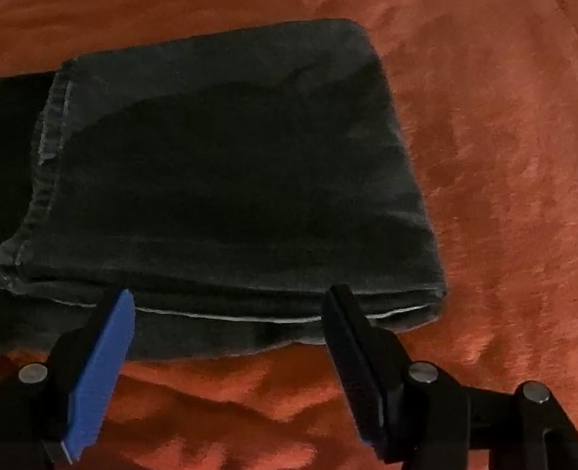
Operator: Which sits closer to the camera, the point at (299,65) or the point at (37,20), in this frame?
Robot: the point at (299,65)
Operator: please estimate depth for the point at (192,72)
Robot: 31.7 centimeters
Operator: How much is the distance from the point at (6,78) to the orange bedspread at pixel (524,138)?
Robot: 53.1 centimeters
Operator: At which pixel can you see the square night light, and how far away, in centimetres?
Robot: I can't find the square night light in this picture.
